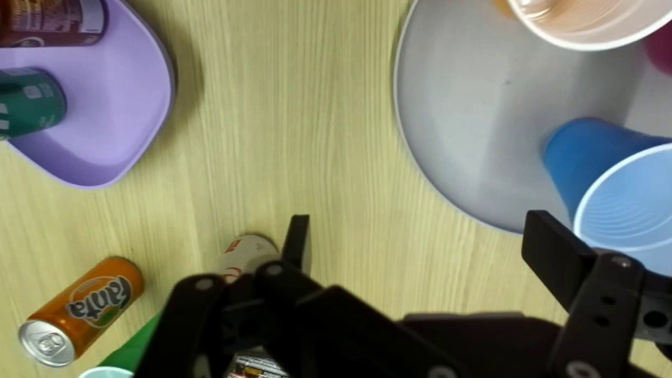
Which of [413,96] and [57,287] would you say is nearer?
[413,96]

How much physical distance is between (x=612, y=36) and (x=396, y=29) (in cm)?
15.7

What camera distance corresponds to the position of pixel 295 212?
0.39 metres

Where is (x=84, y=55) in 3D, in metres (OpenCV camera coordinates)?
(-0.227, -0.121, 0.363)

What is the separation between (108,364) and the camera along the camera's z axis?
33.2 centimetres

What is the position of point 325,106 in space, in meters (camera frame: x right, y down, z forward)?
(-0.009, -0.072, 0.349)

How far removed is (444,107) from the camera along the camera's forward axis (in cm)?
32.8

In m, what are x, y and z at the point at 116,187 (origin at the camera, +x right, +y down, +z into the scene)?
(-0.223, -0.002, 0.409)

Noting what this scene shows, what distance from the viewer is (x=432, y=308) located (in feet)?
1.31

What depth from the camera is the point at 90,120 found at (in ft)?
1.26

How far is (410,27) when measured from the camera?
312 millimetres

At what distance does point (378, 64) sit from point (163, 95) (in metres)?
0.20

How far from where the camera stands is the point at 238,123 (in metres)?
0.37

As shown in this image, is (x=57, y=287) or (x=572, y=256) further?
(x=57, y=287)

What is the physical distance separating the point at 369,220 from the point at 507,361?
0.30m

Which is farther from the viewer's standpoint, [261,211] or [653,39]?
[261,211]

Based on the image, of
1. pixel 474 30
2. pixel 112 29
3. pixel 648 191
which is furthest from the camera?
pixel 112 29

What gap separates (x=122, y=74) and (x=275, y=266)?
0.33 meters

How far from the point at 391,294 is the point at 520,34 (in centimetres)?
25.9

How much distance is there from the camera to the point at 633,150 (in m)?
0.22

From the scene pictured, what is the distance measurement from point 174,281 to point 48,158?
172 millimetres

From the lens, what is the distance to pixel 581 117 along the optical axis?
1.034 ft

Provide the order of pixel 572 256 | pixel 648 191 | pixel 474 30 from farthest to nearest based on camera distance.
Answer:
pixel 474 30, pixel 648 191, pixel 572 256
